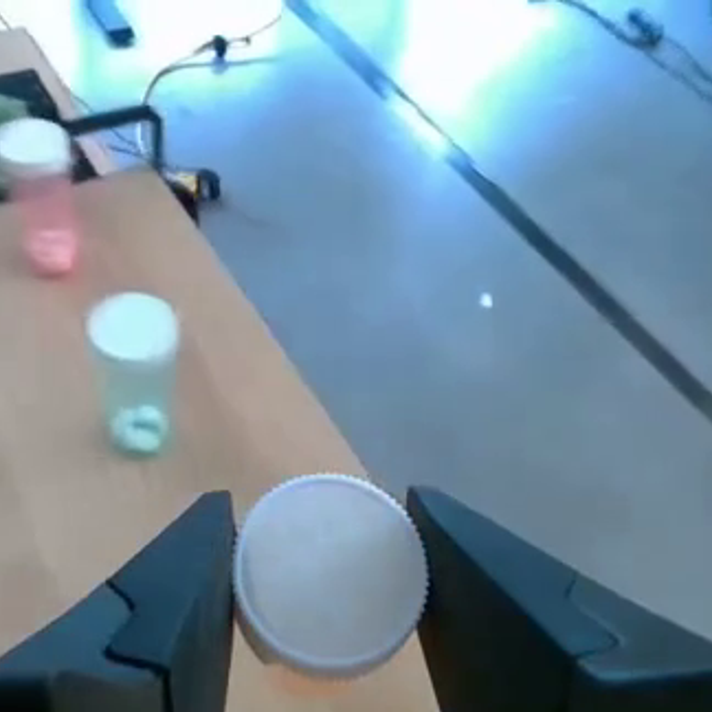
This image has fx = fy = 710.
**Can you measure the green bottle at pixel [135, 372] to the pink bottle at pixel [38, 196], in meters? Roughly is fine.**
Somewhere around 0.10 m.

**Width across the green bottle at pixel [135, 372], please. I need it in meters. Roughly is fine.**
The green bottle at pixel [135, 372]: about 0.02 m.

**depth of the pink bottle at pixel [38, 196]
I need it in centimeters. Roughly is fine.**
27 cm from the camera.

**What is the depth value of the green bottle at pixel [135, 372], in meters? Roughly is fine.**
Around 0.21 m.

